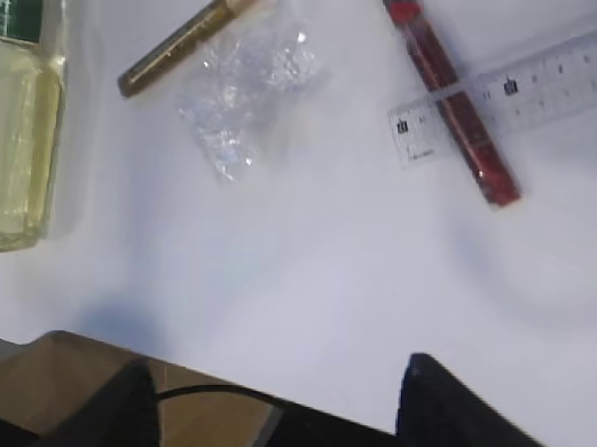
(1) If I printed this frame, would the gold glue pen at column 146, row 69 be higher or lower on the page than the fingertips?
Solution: The gold glue pen at column 146, row 69 is higher in the frame.
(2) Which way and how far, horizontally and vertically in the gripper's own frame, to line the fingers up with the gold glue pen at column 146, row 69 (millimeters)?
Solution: Shift 75 mm to the left and 32 mm up.
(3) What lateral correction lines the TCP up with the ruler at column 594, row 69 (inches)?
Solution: Estimate: 5.2 in to the right.
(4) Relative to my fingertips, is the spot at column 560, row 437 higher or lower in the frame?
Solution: The spot at column 560, row 437 is lower in the frame.
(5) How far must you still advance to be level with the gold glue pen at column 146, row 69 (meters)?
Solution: 0.272 m in the pointing direction.
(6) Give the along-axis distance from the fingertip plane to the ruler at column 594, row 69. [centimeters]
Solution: 13.8 cm forward.
